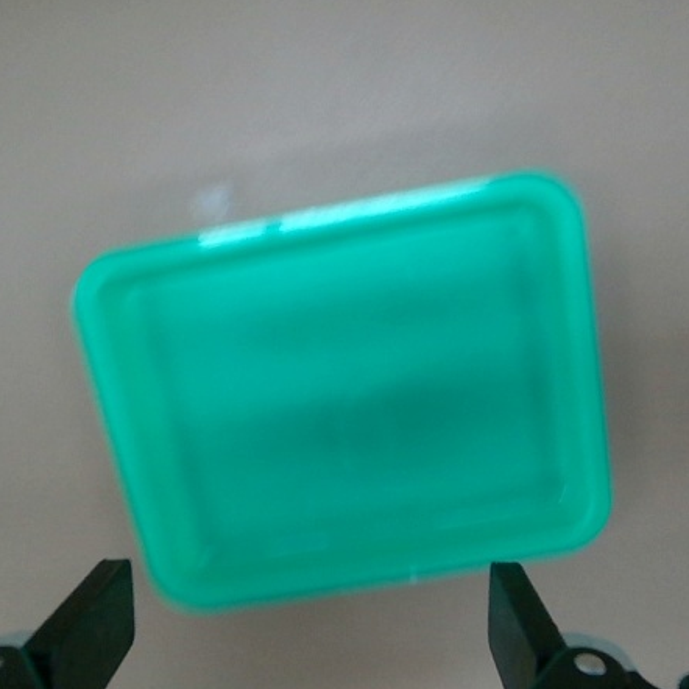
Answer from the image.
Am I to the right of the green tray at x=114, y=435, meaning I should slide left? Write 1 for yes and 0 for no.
1

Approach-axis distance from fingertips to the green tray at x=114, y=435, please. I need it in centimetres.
23.3 centimetres

